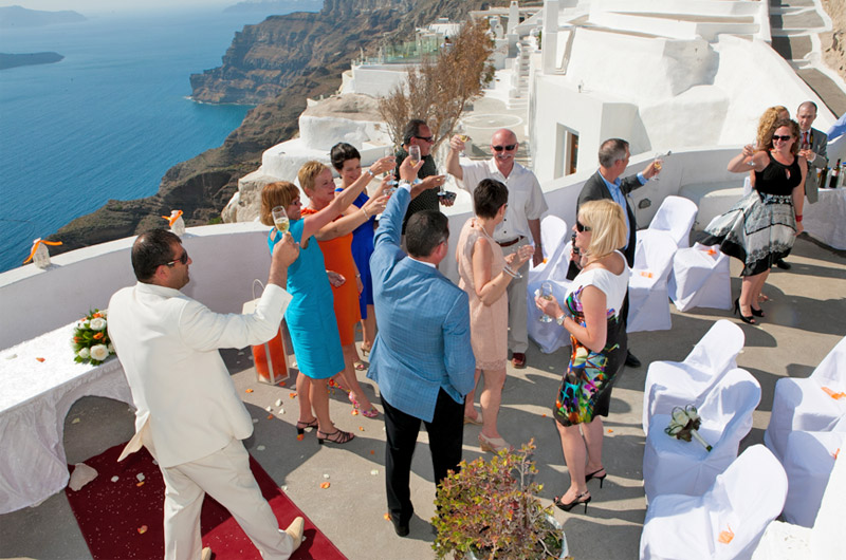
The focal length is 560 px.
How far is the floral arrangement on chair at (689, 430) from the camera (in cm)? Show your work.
Endpoints: (664, 429), (712, 448)
Actual size ≈ 31.6 cm
Size in the image = √((712 − 664)² + (448 − 429)²) = 52 px
Distance = focal length × actual size / size in the image = 560 × 31.6 / 52 = 340.3 cm
